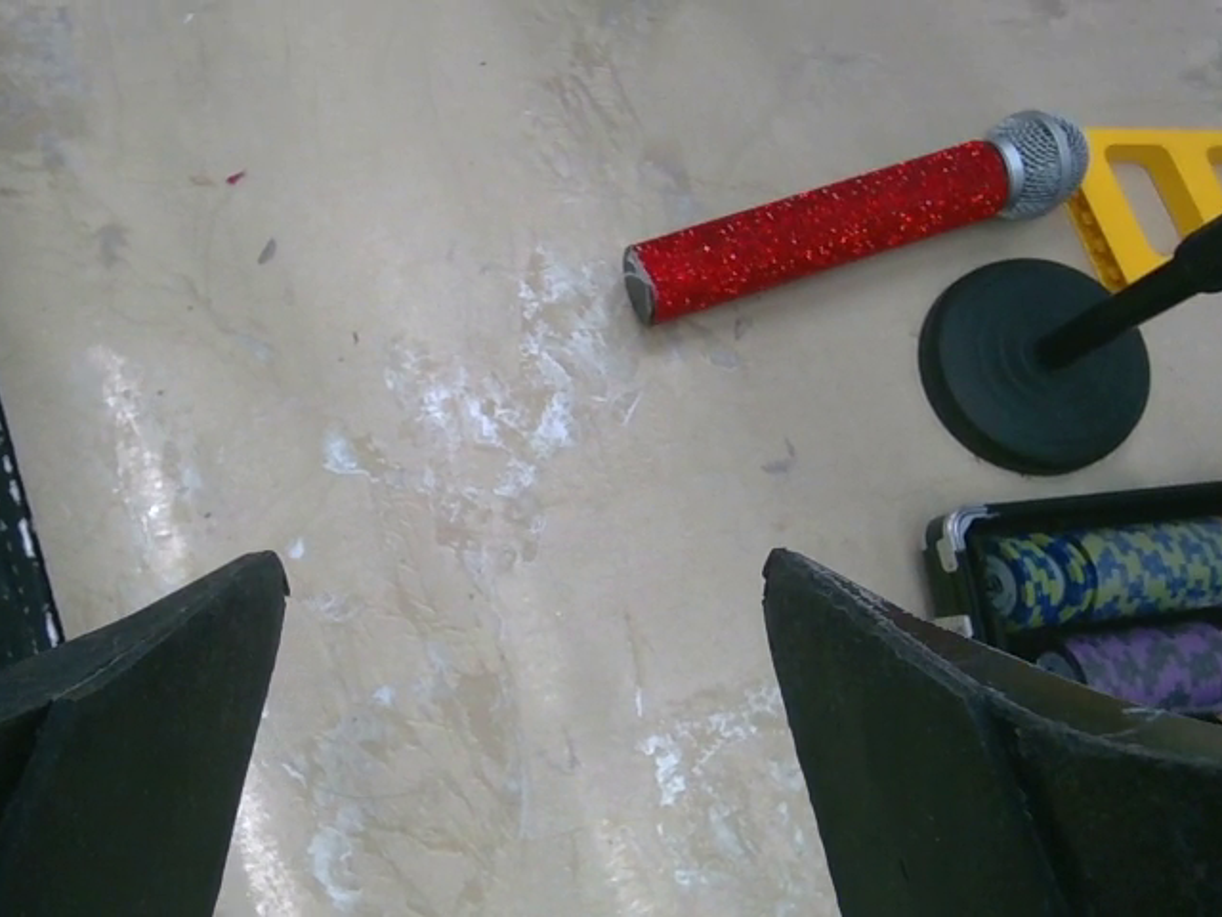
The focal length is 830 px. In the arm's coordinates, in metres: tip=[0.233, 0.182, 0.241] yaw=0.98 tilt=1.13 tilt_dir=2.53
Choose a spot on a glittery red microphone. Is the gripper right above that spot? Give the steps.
Glittery red microphone: at (1005, 176)
Spot straight below the gripper: (500, 689)
Gap right in the image ≈ 0.238 m
Gap up in the image ≈ 0.233 m
Image right, in the arm's axes = (cos(yaw), sin(yaw)) = (cos(0.98), sin(0.98)) = (0.557, 0.830)
Image up, in the arm's axes = (-sin(yaw), cos(yaw)) = (-0.830, 0.557)
Move = gap right × image right + gap up × image up = 0.238 × (0.557, 0.830) + 0.233 × (-0.830, 0.557) = (-0.061, 0.327) m
Goal = tip + move = (0.233, 0.182) + (-0.061, 0.327) = (0.172, 0.509) m
Length of the move = √((-0.061)² + 0.327²) = 0.333 m
Lined up (within 0.02 m)? 0.333 ≥ 0.02, so no
